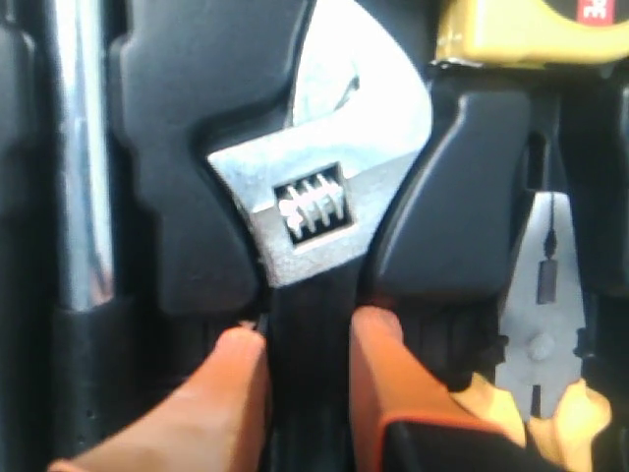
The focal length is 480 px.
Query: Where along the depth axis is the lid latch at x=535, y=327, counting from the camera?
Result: I can't spot any lid latch.
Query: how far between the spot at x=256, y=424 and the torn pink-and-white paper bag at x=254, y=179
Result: I don't see the torn pink-and-white paper bag anywhere in the frame.
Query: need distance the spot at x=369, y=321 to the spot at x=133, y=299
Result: 50 mm
